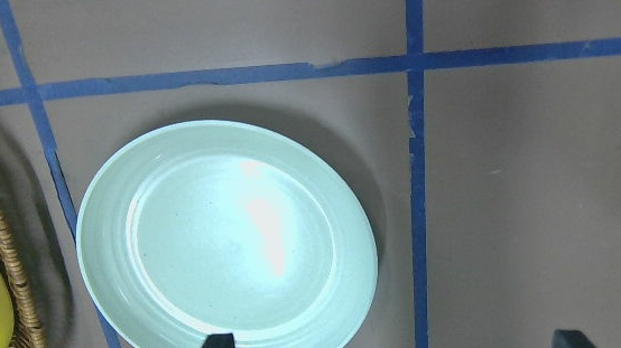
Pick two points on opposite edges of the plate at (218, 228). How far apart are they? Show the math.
True size: about 19.4 cm
Opposite edges: (78, 223), (376, 277)
Size in pixels = sqrt((376 - 78)^2 + (277 - 223)^2) = 303 px
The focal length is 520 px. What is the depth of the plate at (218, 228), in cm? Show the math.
Depth = focal length * true size / size in pixels = 520 * 19.4 / 303 = 33.3 cm
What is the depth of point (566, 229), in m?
0.354
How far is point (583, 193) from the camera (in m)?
0.342
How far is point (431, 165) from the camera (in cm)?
33.7
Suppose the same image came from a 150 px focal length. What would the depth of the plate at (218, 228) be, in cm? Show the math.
Depth = focal length * true size / size in pixels = 150 * 19.4 / 303 = 9.6 cm
